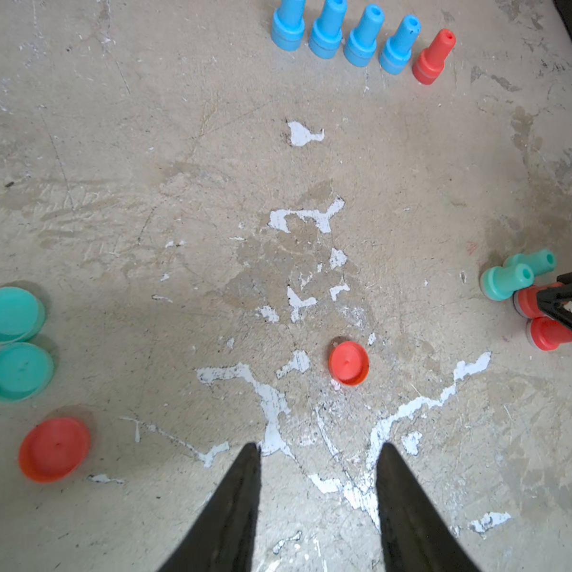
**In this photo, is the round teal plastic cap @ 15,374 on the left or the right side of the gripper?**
left

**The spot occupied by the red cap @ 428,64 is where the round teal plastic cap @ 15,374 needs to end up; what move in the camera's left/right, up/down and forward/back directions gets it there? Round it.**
25 cm to the right, 23 cm up, 14 cm forward

